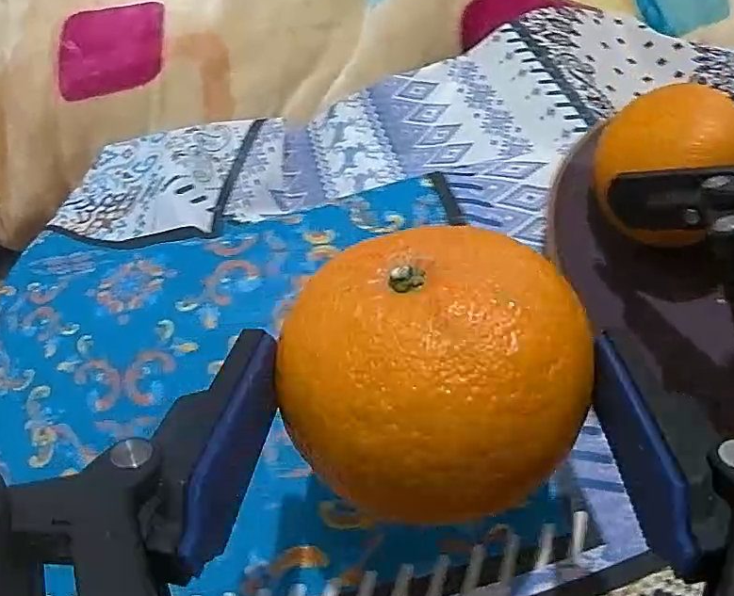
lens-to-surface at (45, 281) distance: 0.241 m.
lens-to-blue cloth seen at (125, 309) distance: 0.206 m.
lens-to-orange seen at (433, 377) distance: 0.097 m.
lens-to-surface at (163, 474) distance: 0.079 m.
